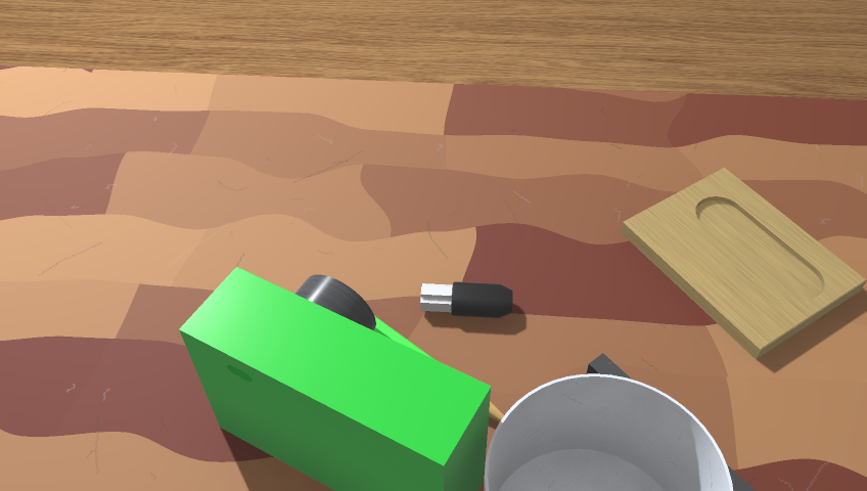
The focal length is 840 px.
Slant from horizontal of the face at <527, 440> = 89°
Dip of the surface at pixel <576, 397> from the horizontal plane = 89°
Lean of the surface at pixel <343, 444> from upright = 0°
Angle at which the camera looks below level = 49°
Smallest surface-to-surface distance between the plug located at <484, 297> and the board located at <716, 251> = 74 millimeters
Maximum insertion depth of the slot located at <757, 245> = 3 millimeters
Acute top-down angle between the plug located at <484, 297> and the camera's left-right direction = 4°
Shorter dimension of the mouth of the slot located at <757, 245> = 25 millimeters
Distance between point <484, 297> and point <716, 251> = 121 millimeters
